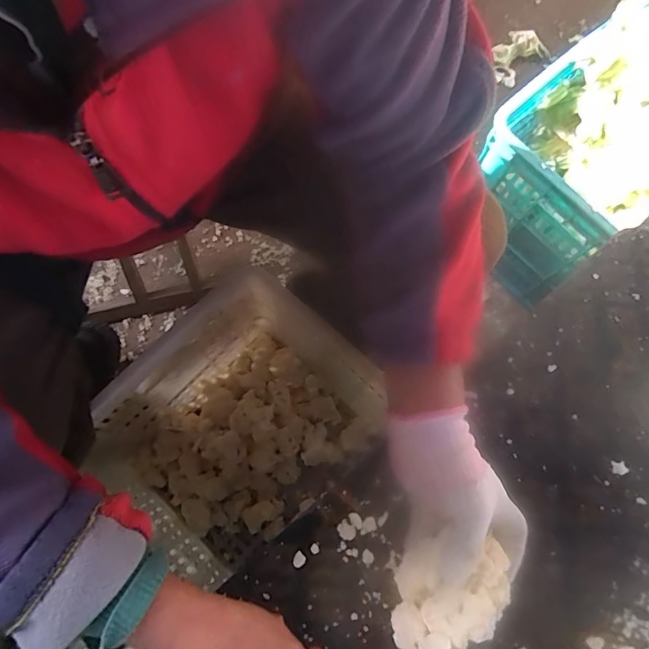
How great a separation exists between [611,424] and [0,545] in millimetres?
497

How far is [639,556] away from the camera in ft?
1.352

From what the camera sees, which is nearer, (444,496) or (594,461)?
(444,496)

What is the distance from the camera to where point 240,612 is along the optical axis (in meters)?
0.291

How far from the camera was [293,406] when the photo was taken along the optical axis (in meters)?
0.761

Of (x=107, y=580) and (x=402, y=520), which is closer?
(x=107, y=580)

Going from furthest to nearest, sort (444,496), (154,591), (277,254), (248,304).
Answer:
1. (277,254)
2. (248,304)
3. (444,496)
4. (154,591)

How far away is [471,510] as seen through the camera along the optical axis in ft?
1.044

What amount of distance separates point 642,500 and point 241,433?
529mm

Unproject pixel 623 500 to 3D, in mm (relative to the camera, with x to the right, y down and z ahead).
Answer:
(276, 163, 425)

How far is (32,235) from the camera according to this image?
245 millimetres

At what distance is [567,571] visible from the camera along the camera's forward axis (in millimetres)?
409

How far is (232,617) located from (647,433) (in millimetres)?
408

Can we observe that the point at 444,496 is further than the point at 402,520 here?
No

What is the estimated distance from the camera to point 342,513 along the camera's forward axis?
421 millimetres

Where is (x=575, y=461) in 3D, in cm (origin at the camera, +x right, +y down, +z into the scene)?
(23.7, 12.9, 43.3)

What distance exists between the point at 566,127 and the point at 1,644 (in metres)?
1.232

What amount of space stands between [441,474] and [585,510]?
193 mm

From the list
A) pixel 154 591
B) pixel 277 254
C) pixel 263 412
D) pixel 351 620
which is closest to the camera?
pixel 154 591

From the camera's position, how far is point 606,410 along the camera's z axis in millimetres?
449

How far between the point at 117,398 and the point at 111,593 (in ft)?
1.005

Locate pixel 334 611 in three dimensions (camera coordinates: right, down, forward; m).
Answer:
(0.009, 0.249, 0.398)

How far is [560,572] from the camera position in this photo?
409 millimetres
